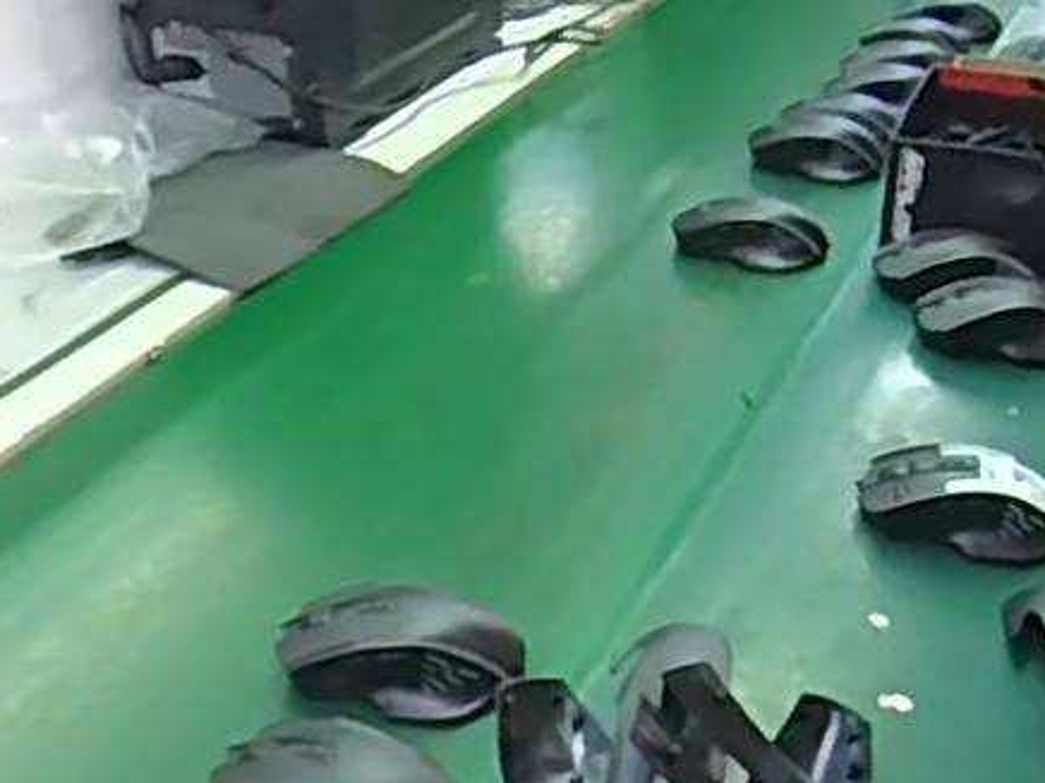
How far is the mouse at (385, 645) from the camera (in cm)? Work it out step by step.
Endpoints: (293, 616), (520, 676)
True span ≈ 11.5 cm
Span in the image = √((520 − 293)² + (676 − 616)²) = 235 px
Focal length ≈ 1470 px
Distance = focal length × true span ÷ span in the image = 1470 × 11.5 ÷ 235 = 71.9 cm
